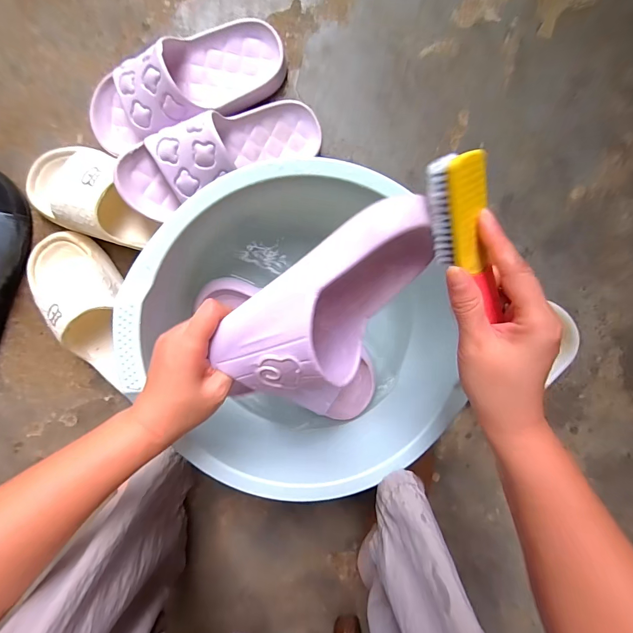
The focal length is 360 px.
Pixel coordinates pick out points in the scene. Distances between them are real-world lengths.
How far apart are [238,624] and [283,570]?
107 mm

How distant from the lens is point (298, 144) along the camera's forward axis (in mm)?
472

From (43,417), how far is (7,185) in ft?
1.025

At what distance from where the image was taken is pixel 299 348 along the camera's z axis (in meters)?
0.271

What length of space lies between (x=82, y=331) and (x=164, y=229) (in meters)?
0.197

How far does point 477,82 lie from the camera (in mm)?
495

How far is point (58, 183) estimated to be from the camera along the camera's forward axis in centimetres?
43.2

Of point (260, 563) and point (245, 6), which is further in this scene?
point (260, 563)

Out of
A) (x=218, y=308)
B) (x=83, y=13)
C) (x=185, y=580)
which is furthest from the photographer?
(x=185, y=580)

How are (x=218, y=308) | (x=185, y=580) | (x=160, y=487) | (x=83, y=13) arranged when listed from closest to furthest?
(x=218, y=308)
(x=160, y=487)
(x=83, y=13)
(x=185, y=580)

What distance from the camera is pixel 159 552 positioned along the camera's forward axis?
37.1 cm

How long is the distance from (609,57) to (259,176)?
1.759ft

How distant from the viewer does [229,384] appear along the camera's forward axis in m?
0.304

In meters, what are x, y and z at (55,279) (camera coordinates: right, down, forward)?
(-0.329, -0.047, 0.453)

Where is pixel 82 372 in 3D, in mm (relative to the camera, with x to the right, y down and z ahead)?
(-328, 79, 506)

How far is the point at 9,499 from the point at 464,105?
0.640 metres

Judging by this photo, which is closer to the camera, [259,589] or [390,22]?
[390,22]

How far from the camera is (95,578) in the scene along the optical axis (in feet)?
0.880

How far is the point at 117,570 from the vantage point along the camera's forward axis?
300 mm

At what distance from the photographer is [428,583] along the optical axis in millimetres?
281

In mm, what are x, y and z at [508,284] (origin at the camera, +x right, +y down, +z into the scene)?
(129, -21, 243)

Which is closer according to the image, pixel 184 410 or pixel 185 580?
pixel 184 410

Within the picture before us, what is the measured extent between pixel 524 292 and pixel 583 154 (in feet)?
1.414
